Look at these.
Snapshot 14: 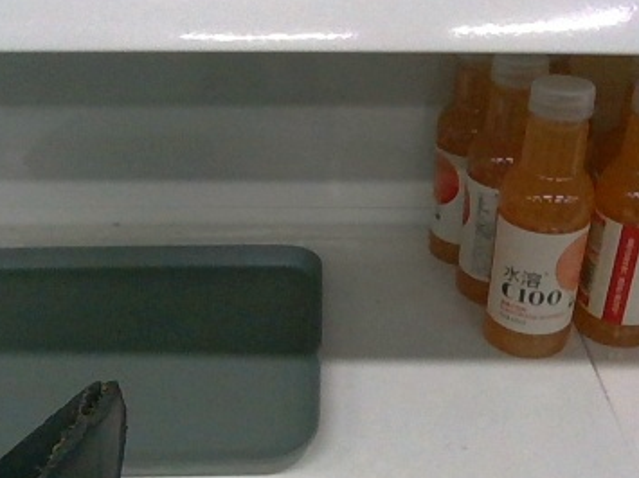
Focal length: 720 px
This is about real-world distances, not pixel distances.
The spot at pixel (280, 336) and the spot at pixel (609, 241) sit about 243 millimeters from each other.
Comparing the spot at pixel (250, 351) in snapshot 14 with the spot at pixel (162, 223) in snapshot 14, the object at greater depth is the spot at pixel (162, 223) in snapshot 14.
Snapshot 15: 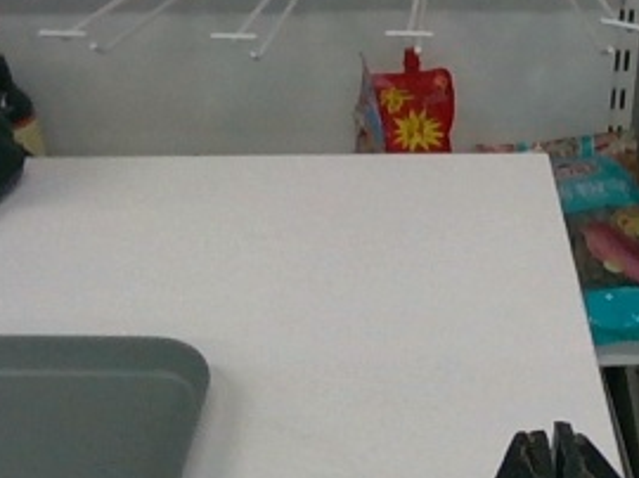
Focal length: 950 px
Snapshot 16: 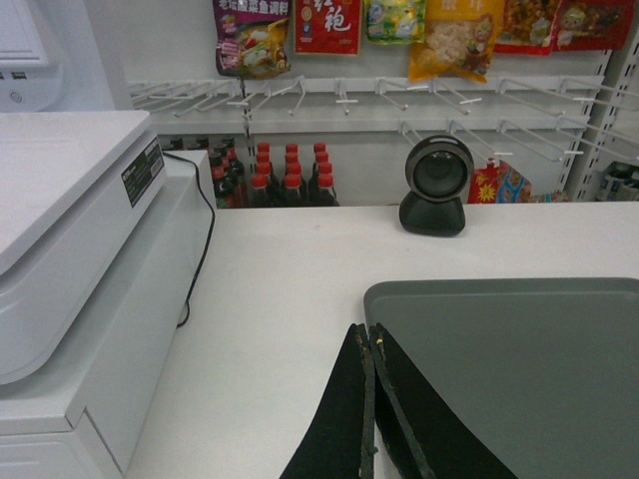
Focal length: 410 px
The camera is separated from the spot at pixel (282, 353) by 401 millimeters.
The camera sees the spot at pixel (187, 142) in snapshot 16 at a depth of 1003 millimeters.
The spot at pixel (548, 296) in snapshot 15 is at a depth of 507 millimeters.
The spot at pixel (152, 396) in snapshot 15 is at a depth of 457 millimeters.
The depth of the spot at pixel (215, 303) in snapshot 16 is 461 millimeters.
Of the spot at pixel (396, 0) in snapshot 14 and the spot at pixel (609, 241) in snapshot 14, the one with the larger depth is the spot at pixel (609, 241) in snapshot 14.
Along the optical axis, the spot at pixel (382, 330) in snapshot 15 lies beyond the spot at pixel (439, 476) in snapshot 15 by 89 millimeters.
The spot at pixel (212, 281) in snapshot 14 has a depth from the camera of 605 millimeters.
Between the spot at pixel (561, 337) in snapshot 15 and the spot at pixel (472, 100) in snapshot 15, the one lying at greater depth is the spot at pixel (472, 100) in snapshot 15.
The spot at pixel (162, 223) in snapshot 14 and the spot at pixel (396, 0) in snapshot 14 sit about 485 millimeters from each other.
